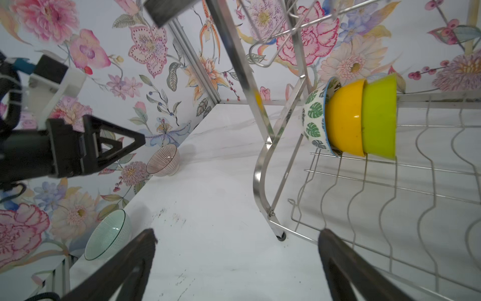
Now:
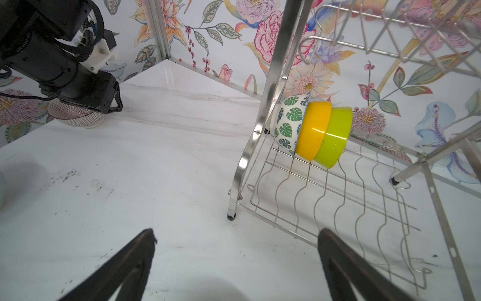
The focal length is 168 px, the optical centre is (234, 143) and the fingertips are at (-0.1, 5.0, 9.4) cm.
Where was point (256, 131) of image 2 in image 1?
[268, 142]
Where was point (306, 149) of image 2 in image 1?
[346, 143]
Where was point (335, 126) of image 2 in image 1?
[373, 105]
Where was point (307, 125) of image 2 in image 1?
[335, 116]
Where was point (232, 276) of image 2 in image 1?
out of view
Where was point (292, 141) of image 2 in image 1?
[323, 139]
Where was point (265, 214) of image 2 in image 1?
[307, 230]
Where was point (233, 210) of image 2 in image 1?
[277, 229]
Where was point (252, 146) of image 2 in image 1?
[266, 156]
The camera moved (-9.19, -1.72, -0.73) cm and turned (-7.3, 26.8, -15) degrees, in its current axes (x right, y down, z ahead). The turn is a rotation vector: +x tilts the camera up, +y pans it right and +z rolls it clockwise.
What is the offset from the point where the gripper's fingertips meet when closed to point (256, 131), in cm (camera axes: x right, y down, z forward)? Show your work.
Match in image 1: (268, 142)
Lens distortion: small
Without the rotation = (268, 142) rotated by (7.3, -26.8, 15) degrees = (191, 119)
Disparity in x = 191 − 256 = -65 px
Pixels from centre = 191 − 234 = -43 px
Depth = (focal length × move right − pixels from centre × move ahead) ÷ disparity = (168 × (-9.19) − (-43) × (-0.73)) ÷ (-65) = (-1543.92 − 31.39) ÷ (-65) = -1575.31 ÷ (-65) = 24.2 cm
Right of the camera = (x − centre x) × depth ÷ focal length = (256 − 234) × 24.2 ÷ 168 = 3.2 cm
Down from the camera = (y − centre y) × depth ÷ focal length = (131 − 143) × 24.2 ÷ 168 = -1.7 cm
From the fingertips = (right, down, depth) − fingertips = (3.2, -1.7, 24.2) − (-0.1, 5.0, 9.4) = (3.3, -6.7, 14.8) cm
Would closing now pinch that exact spot? no
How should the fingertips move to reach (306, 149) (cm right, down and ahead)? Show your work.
Match in image 1: (346, 143)
Lens distortion: small
Without the rotation = (346, 143) rotated by (7.3, -26.8, 15) degrees = (254, 138)
Disparity in x = 254 − 306 = -52 px
Pixels from centre = 254 − 234 = 20 px
Depth = (focal length × move right − pixels from centre × move ahead) ÷ disparity = (168 × (-9.19) − 20 × (-0.73)) ÷ (-52) = (-1543.92 − (-14.6)) ÷ (-52) = -1529.32 ÷ (-52) = 29.4 cm
Right of the camera = (x − centre x) × depth ÷ focal length = (306 − 234) × 29.4 ÷ 168 = 12.6 cm
Down from the camera = (y − centre y) × depth ÷ focal length = (149 − 143) × 29.4 ÷ 168 = 1.0 cm
From the fingertips = (right, down, depth) − fingertips = (12.6, 1.0, 29.4) − (-0.1, 5.0, 9.4) = (12.7, -4.0, 20.0) cm
Would closing now pinch that exact spot? no
